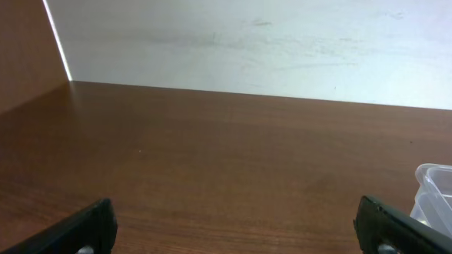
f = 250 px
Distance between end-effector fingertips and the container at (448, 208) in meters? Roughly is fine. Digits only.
0.20

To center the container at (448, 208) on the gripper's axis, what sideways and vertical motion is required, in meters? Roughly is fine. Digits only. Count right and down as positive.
0.17, 0.07

